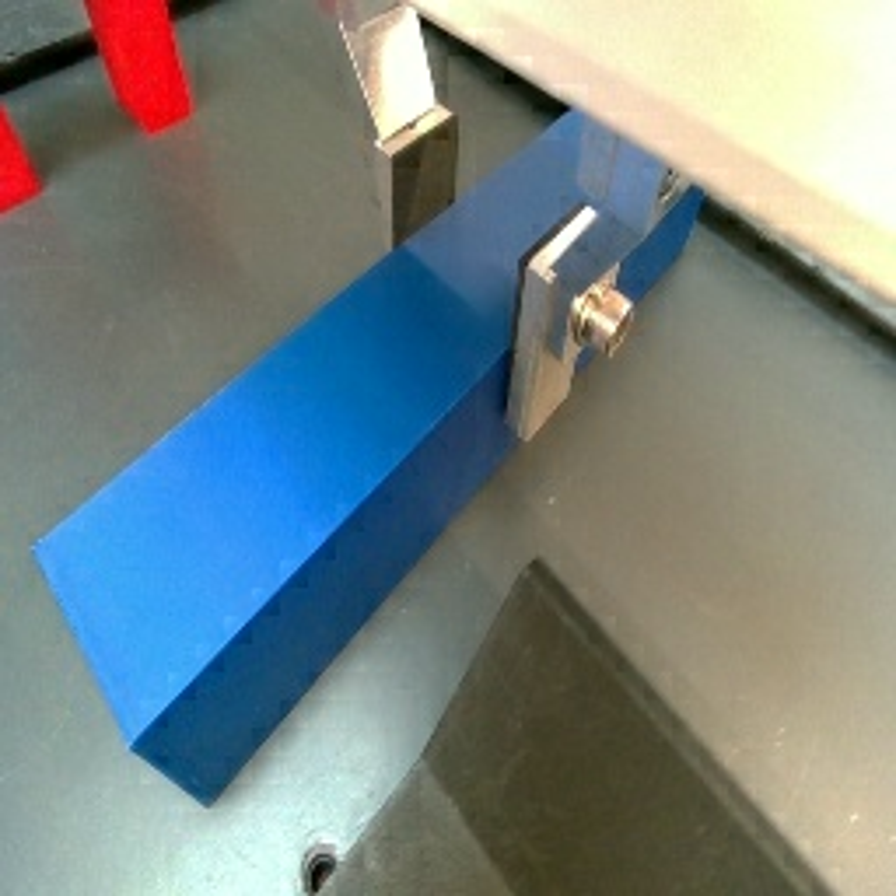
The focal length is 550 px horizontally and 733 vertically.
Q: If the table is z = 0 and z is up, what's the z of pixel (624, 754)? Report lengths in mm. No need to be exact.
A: 32 millimeters
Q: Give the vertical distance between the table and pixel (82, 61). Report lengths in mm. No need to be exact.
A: 0 millimeters
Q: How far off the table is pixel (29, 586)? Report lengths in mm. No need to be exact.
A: 0 millimeters
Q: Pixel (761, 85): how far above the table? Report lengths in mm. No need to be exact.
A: 103 millimeters
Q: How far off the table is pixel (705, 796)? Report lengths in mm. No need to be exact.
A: 37 millimeters
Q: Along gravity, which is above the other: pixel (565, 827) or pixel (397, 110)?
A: pixel (397, 110)
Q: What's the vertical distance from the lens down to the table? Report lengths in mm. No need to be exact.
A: 127 millimeters
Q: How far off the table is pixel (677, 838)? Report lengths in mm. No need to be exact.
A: 31 millimeters
